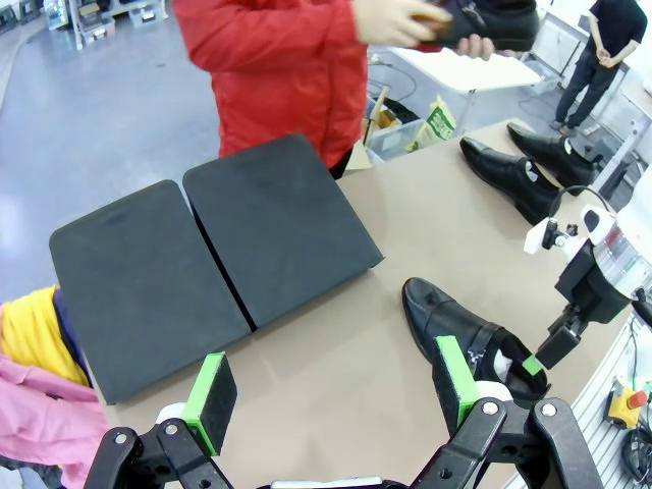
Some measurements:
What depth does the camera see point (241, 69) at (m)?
0.497
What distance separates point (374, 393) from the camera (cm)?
48.7
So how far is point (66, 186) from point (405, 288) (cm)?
207.2
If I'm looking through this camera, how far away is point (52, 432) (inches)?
22.6
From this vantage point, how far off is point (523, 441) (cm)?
8.2
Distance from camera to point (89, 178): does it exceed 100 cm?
Yes.
